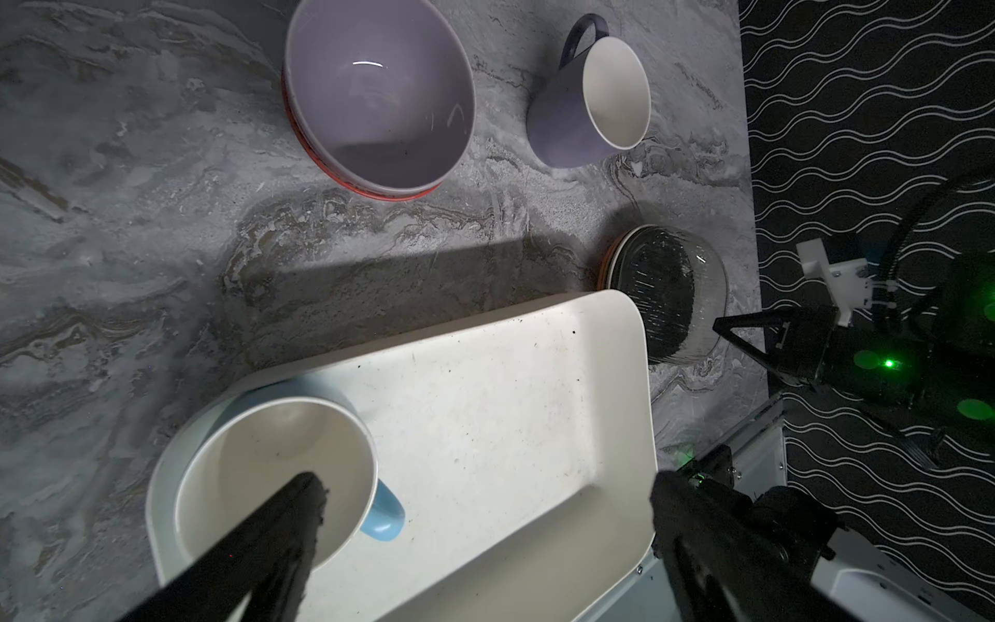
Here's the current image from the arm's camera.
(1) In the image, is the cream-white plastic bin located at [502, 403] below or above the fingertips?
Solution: In the image, the cream-white plastic bin located at [502, 403] is above the fingertips.
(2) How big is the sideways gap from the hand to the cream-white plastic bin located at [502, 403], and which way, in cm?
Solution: The lateral offset of the cream-white plastic bin located at [502, 403] from the gripper fingertips is 1.7 cm right.
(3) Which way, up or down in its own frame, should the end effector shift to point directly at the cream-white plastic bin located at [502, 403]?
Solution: For pointing at the cream-white plastic bin located at [502, 403], the required vertical shift in the end effector's frame is down.
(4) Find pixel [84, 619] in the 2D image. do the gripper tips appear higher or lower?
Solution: In the 2D image, the gripper tips appear higher than pixel [84, 619].
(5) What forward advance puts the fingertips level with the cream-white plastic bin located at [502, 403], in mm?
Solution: To be level with the cream-white plastic bin located at [502, 403], the gripper must still advance 201 mm.
